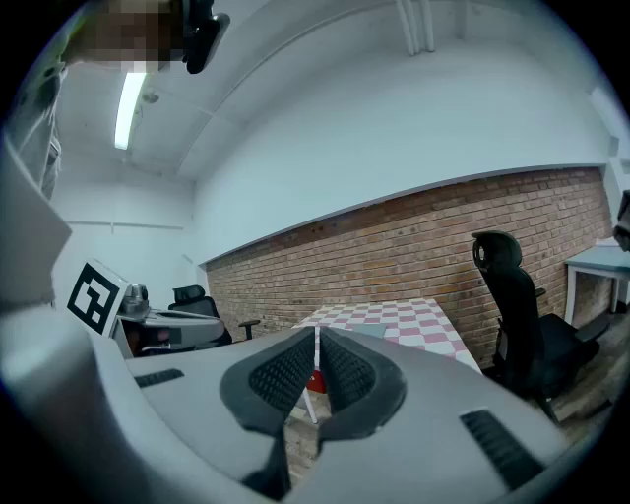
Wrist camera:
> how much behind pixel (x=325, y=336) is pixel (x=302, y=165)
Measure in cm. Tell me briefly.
Around 103.8 cm, I think.
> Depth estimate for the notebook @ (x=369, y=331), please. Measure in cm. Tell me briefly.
59.3 cm, roughly.
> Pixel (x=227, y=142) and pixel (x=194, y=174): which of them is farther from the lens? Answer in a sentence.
I'd go with pixel (x=194, y=174).
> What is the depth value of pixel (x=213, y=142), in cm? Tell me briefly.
About 168.9 cm from the camera.
